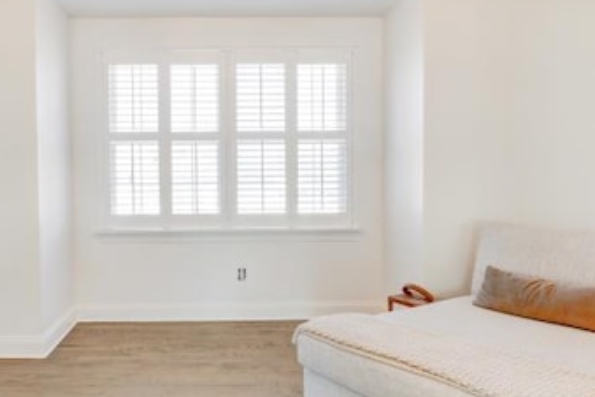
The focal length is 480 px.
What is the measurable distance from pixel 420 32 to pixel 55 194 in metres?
2.90

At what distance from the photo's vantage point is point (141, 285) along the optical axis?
4008 mm

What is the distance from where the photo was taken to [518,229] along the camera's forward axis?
10.6ft

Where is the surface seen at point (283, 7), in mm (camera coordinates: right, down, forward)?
(-137, -1516, 3826)

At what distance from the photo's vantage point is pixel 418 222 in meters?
3.64

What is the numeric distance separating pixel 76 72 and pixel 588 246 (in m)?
3.76

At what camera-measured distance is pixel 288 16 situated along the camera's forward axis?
407 centimetres

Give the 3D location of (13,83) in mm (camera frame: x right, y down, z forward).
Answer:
(-1950, -789, 3014)

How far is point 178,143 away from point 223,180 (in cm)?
50

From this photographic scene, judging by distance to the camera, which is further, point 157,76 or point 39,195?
point 157,76

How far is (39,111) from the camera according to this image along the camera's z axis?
3.10 m

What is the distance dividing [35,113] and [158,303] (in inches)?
73.6

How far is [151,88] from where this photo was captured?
393 cm

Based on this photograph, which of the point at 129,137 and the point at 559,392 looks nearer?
the point at 559,392

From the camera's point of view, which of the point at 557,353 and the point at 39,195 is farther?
the point at 39,195

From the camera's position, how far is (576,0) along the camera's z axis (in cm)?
366

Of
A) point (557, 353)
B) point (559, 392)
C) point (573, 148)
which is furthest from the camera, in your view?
point (573, 148)

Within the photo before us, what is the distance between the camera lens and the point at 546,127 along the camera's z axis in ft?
12.0

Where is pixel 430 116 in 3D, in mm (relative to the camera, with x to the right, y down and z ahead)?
(888, -573, 3539)

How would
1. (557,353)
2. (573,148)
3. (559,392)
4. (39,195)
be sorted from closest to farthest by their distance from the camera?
(559,392), (557,353), (39,195), (573,148)

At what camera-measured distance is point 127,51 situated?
3.86 metres

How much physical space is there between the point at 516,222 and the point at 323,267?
4.89 feet

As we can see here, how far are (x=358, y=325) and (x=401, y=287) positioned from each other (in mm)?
1642
